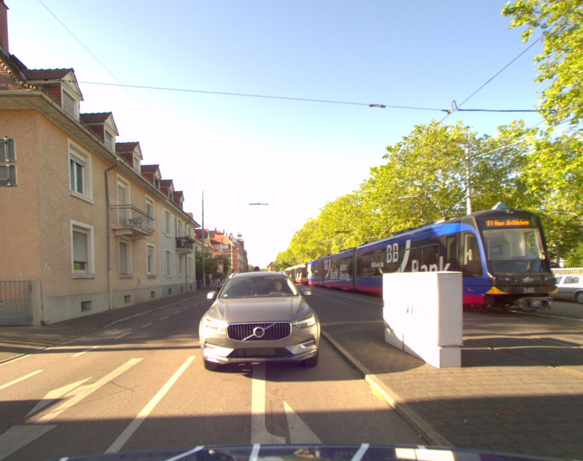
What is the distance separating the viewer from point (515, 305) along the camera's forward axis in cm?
1029

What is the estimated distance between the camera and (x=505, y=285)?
969 cm

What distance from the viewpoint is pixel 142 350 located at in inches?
276

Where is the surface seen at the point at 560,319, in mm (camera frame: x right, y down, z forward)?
(8048, 2757, 10336)

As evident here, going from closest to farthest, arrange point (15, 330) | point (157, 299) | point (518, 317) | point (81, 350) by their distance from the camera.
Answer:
point (81, 350), point (15, 330), point (518, 317), point (157, 299)

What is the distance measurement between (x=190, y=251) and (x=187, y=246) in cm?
75

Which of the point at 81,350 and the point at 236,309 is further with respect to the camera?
the point at 81,350

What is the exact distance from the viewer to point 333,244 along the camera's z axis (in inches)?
2891

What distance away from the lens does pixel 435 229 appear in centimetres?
1287

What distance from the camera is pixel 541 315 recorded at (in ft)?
36.6

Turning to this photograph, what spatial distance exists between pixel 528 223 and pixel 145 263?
18.7 m

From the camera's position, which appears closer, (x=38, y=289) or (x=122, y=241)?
(x=38, y=289)

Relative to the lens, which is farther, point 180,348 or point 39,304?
point 39,304

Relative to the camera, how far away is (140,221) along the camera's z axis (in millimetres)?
16443

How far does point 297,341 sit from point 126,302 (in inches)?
600

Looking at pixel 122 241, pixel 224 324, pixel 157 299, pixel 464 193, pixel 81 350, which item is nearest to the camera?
pixel 224 324

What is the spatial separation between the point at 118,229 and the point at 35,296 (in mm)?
6232

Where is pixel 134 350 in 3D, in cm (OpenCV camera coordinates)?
(-380, 284, 700)

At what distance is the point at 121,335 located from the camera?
903 cm

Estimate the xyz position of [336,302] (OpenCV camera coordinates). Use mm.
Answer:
(2414, 3993, 17698)

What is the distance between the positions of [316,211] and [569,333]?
7208 cm

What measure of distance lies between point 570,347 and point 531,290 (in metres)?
3.20

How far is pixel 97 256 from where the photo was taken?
1347 centimetres
